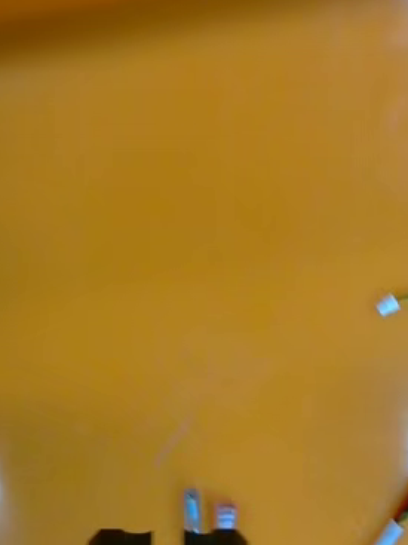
Measured from the camera, the point at column 336, row 210 is 0.171 m away.
Along the camera's viewing axis, the point at column 60, row 526 is 0.206 m out.
Going straight from the point at column 352, row 478 to the point at column 336, row 210 covers 0.094 m.
The distance between the camera and the point at column 389, row 499 comes out to 0.206 m.
